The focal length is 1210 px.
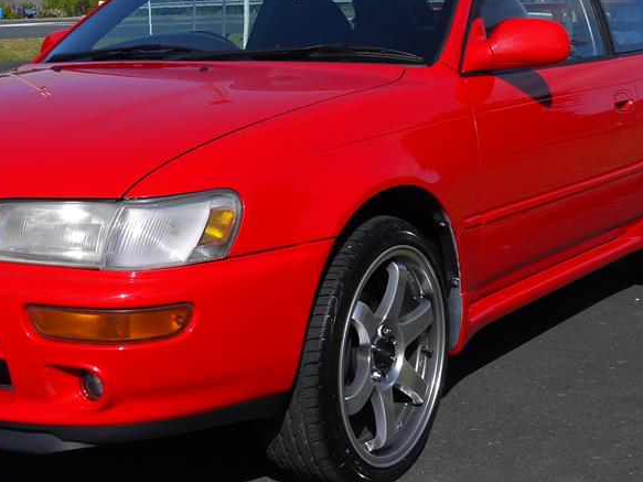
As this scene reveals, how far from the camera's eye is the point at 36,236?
2745 mm

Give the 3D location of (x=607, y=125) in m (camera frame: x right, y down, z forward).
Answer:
(1.07, -0.44, 4.61)

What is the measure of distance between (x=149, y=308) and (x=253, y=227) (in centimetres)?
32

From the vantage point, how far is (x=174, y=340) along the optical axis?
2.73 meters

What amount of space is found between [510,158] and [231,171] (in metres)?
1.36

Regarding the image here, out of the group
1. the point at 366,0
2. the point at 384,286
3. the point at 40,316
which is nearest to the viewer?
the point at 40,316

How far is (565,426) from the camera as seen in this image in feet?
12.9

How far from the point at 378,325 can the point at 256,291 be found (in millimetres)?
629

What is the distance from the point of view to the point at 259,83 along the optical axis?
11.4 ft

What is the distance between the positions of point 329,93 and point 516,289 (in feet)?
3.92

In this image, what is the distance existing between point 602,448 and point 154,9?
2.26 meters

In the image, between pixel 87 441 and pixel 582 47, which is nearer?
pixel 87 441

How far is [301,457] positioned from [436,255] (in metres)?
0.77

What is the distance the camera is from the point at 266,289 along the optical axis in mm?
2879

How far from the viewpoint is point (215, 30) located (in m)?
4.17

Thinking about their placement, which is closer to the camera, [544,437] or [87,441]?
[87,441]

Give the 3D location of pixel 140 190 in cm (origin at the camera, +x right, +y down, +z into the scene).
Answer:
(-41, -11, 273)

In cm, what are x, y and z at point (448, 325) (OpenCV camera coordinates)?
(38, 25, 372)

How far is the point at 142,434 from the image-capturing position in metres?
2.79

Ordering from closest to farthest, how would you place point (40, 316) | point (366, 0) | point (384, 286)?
point (40, 316) < point (384, 286) < point (366, 0)

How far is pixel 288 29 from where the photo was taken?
408 centimetres

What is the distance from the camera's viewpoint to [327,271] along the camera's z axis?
10.2ft

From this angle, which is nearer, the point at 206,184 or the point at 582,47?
the point at 206,184
